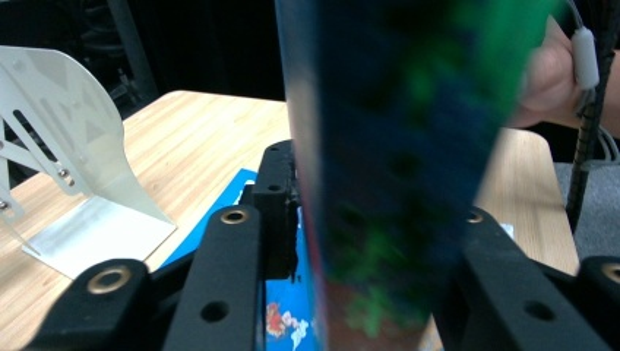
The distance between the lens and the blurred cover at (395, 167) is 5.0 cm.
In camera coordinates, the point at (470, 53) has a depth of 4.0 cm.
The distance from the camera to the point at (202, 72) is 135.7 cm.
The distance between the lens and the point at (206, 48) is 128.1 cm.
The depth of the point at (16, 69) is 26.6 cm.
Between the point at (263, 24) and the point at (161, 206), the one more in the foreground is the point at (161, 206).
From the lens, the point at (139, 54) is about 126.3 cm away.
